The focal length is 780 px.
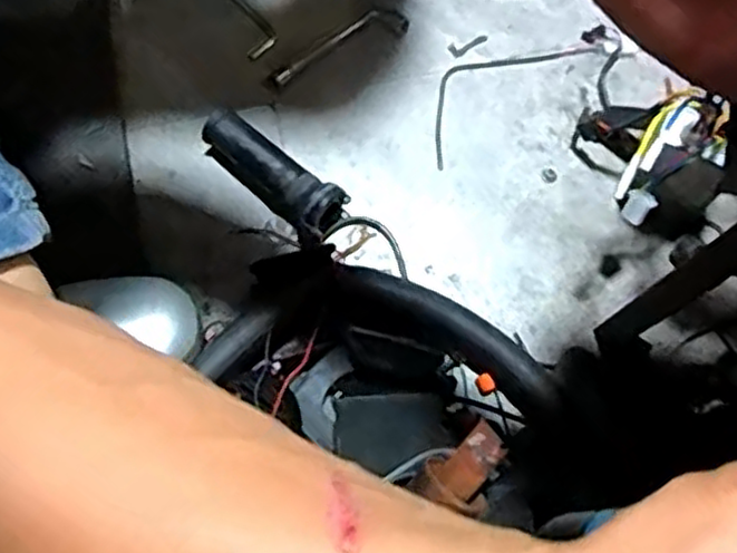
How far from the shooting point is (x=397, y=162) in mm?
672

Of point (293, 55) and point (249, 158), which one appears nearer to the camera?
point (249, 158)

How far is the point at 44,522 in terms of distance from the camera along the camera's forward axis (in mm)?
164

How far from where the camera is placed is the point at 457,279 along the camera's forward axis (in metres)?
0.639

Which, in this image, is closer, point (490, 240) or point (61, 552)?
point (61, 552)

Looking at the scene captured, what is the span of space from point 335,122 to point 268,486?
53.6 cm

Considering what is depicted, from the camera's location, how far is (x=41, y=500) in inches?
6.56

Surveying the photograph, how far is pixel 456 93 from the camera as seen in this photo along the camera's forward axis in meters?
0.692

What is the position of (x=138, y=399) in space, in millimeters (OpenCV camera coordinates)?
(-55, 30, 189)

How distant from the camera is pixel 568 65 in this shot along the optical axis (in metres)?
0.698

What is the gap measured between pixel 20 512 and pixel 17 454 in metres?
0.013

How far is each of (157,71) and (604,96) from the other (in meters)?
0.402

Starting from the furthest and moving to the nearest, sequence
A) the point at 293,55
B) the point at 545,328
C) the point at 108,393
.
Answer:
the point at 293,55, the point at 545,328, the point at 108,393

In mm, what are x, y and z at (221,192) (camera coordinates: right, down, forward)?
(-124, -71, 660)

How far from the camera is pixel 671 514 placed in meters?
0.174

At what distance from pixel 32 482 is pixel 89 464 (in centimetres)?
1.2

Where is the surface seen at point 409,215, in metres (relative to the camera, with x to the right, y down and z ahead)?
(0.035, -0.051, 0.657)

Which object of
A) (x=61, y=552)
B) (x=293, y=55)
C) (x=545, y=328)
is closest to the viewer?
(x=61, y=552)

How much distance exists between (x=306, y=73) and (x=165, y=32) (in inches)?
5.38

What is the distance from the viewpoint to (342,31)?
2.343ft

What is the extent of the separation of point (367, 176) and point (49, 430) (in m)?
0.510

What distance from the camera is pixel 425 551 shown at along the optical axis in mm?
168

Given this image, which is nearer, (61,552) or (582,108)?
(61,552)
